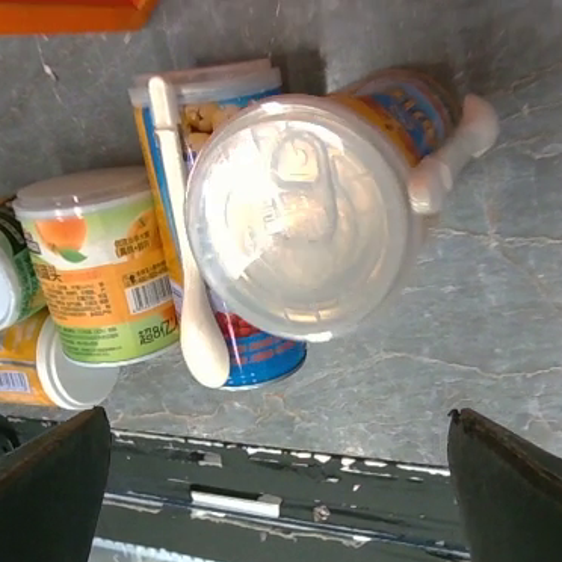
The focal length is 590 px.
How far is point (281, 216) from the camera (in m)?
0.153
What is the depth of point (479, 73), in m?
0.246
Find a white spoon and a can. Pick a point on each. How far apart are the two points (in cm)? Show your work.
White spoon: at (201, 339), depth ~ 26.4 cm
Can: at (91, 228), depth ~ 27.1 cm
Difference across the image ~ 7.3 cm
Depth difference = 27.1 - 26.4 = 0.7 cm
Total distance = sqrt(difference across the image**2 + depth difference**2) = sqrt(7.3**2 + 0.7**2) = 7.3 cm
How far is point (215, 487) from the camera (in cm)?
42.6
